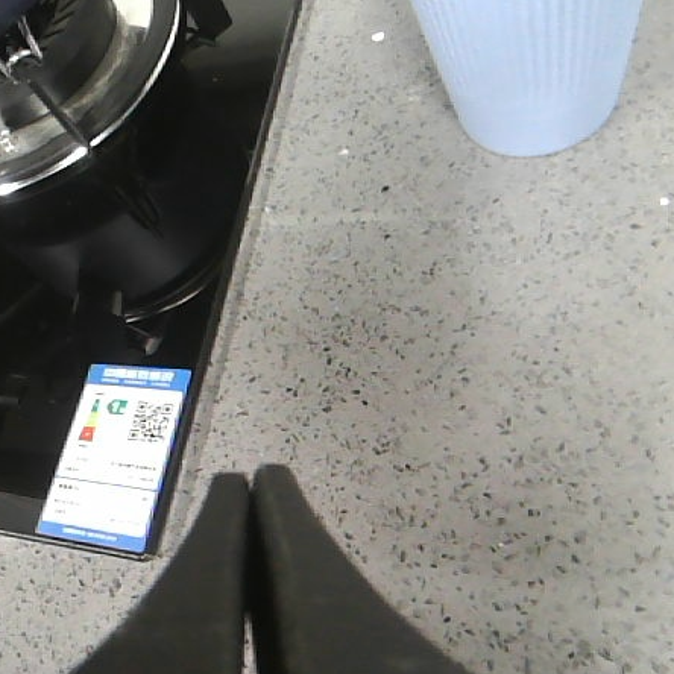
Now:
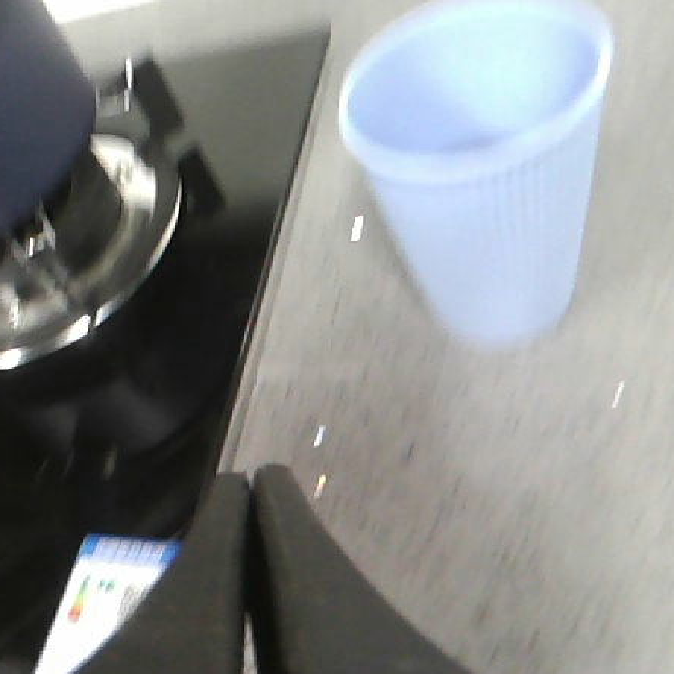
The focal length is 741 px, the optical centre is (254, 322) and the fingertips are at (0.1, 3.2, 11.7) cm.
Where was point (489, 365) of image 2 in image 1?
[521, 178]
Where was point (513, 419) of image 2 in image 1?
[545, 238]
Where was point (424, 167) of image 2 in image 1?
out of view
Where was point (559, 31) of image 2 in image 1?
out of view
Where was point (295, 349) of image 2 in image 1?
[306, 179]
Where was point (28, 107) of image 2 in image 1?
out of view
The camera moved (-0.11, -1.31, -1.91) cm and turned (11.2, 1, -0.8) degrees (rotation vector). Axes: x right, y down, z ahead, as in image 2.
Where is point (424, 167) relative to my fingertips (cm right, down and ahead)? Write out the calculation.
Match in image 1: out of view, so can't triangulate
Depth by eye ≈ 22.1 cm
Right of the camera = (x - centre x) * depth / focal length = (424 - 254) * 22.1 / 741 = 5.1 cm
Down from the camera = (y - centre y) * depth / focal length = (167 - 322) * 22.1 / 741 = -4.6 cm
From the fingertips = (right, down, depth) - fingertips = (5.1, -4.6, 22.1) - (0.1, 3.2, 11.7) = (5.0, -7.8, 10.4) cm
Between the fingers? no
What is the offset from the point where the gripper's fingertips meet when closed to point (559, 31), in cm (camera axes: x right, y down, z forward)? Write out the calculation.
Match in image 1: out of view, so can't triangulate
Depth by eye ≈ 24.2 cm
Right of the camera ≈ 9.8 cm
Down from the camera ≈ -9.4 cm
From the fingertips = (right, down, depth) - fingertips = (9.8, -9.4, 24.2) - (0.1, 3.2, 11.7) = (9.7, -12.6, 12.5) cm
Between the fingers? no
